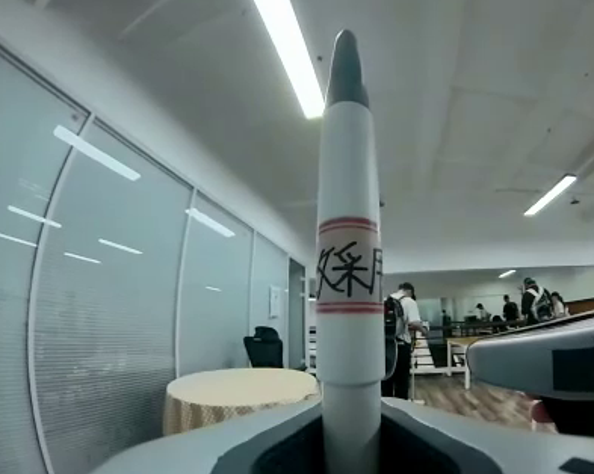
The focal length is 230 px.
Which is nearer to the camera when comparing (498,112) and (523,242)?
(498,112)

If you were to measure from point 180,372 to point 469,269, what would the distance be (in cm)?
478.7

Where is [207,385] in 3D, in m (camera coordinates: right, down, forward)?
(-0.615, 0.910, 1.256)

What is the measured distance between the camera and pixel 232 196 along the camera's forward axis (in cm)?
269.8

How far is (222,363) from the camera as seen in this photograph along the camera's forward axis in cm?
212.3

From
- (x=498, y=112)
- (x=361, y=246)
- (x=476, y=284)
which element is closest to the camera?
(x=361, y=246)

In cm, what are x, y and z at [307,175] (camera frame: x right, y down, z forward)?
(15.4, -99.4, 375.6)

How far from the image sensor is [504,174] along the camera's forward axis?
9.452 feet

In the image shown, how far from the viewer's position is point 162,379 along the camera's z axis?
58.14 inches

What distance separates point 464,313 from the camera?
424.8cm

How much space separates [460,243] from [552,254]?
2.208m

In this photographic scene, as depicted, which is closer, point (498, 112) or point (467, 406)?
point (467, 406)

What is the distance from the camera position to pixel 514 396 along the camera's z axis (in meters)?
1.611

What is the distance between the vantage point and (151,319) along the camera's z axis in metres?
1.549

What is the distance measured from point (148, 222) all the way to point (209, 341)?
118.9cm

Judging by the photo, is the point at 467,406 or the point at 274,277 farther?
the point at 274,277

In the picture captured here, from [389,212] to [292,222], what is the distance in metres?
1.922

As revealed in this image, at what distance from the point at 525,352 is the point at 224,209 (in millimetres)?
2644

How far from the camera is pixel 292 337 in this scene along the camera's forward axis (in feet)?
12.591

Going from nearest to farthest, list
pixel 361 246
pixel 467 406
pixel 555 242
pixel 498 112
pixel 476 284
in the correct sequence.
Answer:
pixel 361 246, pixel 467 406, pixel 498 112, pixel 555 242, pixel 476 284

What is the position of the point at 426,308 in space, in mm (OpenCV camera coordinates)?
(3074, 1646, 4639)

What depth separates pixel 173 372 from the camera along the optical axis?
158.6cm

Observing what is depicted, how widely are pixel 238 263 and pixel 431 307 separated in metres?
4.529
